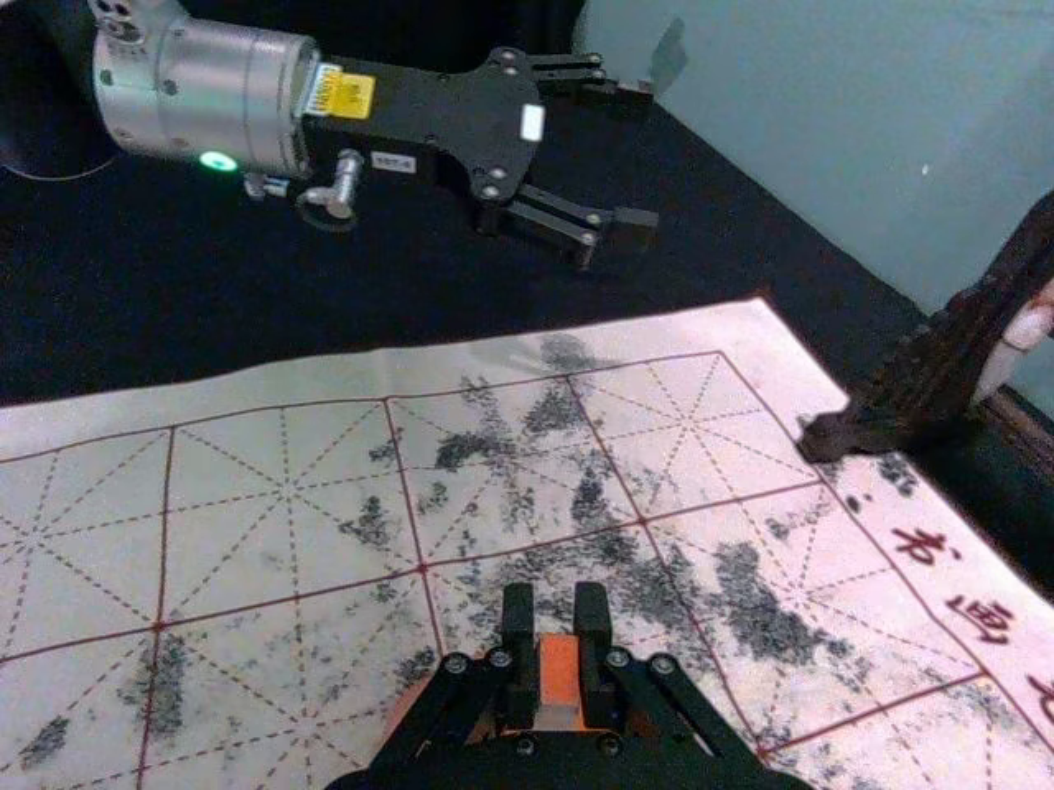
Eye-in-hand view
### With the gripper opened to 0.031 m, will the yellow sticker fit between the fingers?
yes

